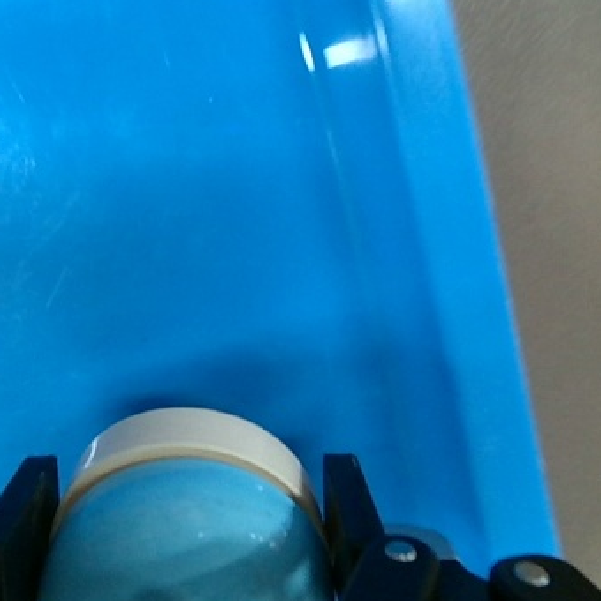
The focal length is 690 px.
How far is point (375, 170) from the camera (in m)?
0.145
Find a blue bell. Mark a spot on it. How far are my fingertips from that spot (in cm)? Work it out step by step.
Where the fingertips would meet: pixel (188, 483), depth ≈ 16.4 cm
Blue bell: pixel (184, 550), depth ≈ 11.8 cm
Forward = object depth − fingertip depth = 11.8 − 16.4 = -4.6 cm
Right of the fingertips ≈ 0.2 cm
Down from the fingertips ≈ -0.5 cm
Total distance = √(forward² + right² + down²) = √((-4.6)² + 0.2² + (-0.5)²) = 4.6 cm
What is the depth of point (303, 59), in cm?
15.4
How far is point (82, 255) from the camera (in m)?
0.166
